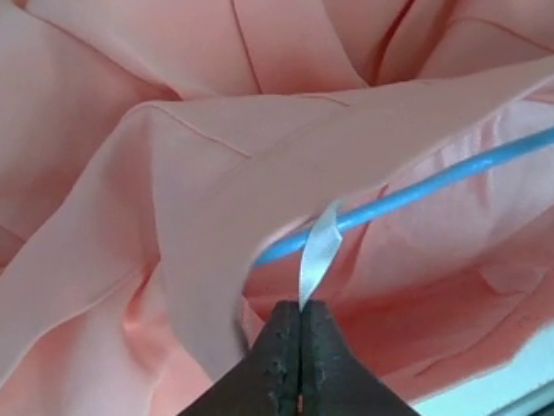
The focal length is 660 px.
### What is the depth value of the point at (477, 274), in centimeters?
24.8 centimeters from the camera.

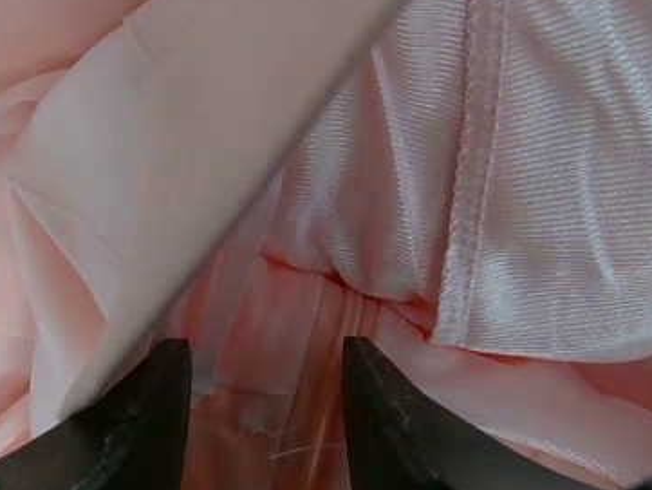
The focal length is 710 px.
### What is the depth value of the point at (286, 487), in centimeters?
14.7 centimeters from the camera.

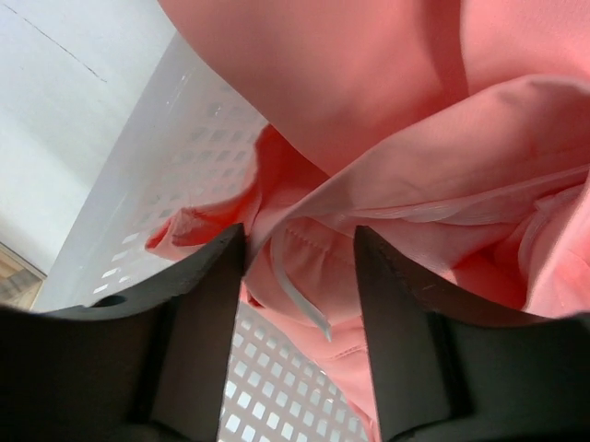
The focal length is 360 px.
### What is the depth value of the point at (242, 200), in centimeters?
15.9 centimeters from the camera.

